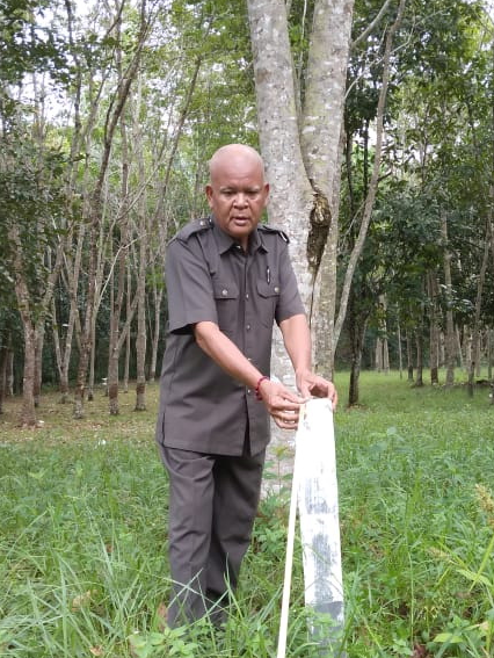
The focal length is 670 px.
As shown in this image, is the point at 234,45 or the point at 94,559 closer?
the point at 94,559

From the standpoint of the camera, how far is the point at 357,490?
4.03 meters

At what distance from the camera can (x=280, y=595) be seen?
2484mm

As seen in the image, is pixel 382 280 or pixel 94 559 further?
pixel 382 280

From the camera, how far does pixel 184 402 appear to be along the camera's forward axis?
2529mm

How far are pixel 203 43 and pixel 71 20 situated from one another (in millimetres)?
3514

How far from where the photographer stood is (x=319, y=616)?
6.50 feet

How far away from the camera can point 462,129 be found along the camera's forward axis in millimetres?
17877

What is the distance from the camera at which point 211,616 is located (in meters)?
2.48

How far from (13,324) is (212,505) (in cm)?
1670

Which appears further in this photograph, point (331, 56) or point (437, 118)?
point (437, 118)

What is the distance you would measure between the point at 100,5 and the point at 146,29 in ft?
5.15

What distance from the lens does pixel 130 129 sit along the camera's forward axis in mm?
19647

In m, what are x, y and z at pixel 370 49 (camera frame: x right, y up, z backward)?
(2.39, 5.30, -13.55)

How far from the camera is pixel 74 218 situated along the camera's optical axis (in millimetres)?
8404

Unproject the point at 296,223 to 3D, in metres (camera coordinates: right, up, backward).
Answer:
(0.30, 0.62, -4.09)

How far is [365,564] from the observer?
110 inches

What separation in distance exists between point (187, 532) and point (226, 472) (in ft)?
1.01

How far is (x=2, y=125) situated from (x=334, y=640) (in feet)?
34.8

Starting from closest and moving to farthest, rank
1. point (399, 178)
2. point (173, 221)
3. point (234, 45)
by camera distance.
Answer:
1. point (234, 45)
2. point (399, 178)
3. point (173, 221)

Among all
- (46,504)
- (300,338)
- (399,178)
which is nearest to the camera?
(300,338)

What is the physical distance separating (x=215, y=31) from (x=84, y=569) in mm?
13685

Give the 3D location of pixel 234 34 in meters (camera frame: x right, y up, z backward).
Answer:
(-0.22, 5.52, -13.48)
